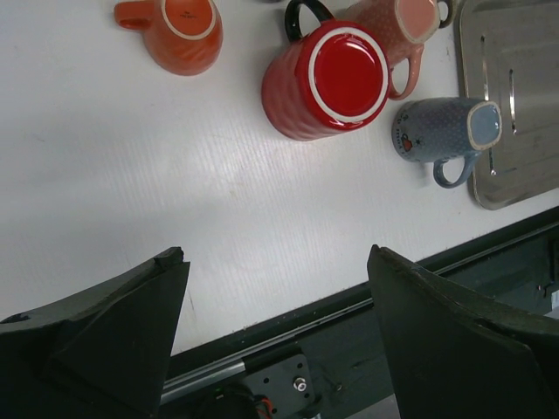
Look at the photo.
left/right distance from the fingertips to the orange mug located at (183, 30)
6.8 centimeters to the left
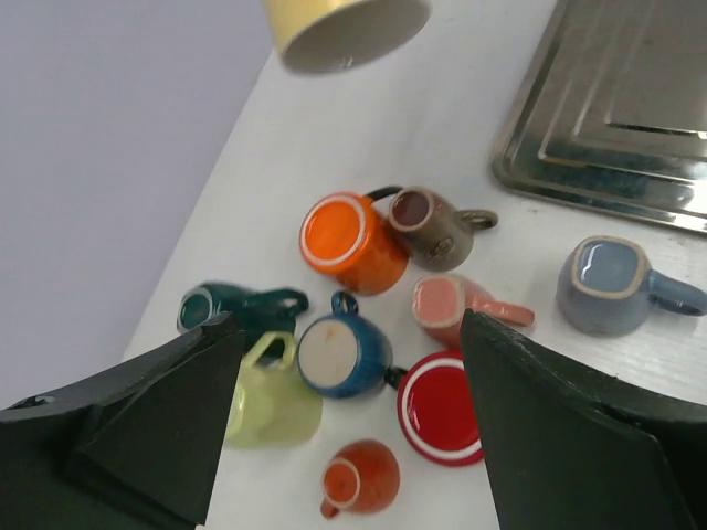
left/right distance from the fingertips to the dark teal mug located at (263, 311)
9.5 centimeters to the left
